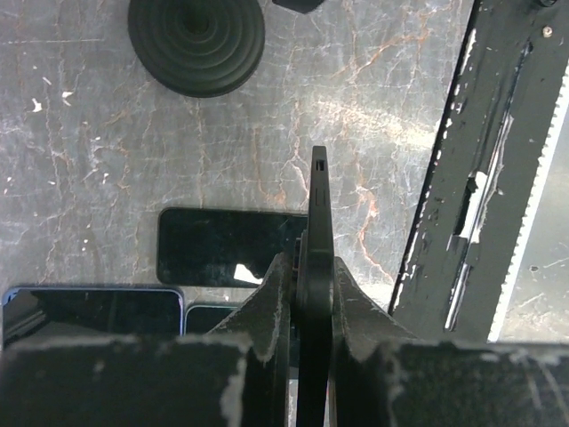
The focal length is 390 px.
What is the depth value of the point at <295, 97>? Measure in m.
0.355 m
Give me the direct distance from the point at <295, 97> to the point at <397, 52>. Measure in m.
0.109 m
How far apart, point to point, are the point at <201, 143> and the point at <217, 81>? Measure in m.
0.056 m
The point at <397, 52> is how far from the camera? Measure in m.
0.359 m
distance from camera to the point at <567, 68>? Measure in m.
0.373 m
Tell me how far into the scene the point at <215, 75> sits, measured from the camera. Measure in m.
0.336 m
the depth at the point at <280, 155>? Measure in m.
0.359 m
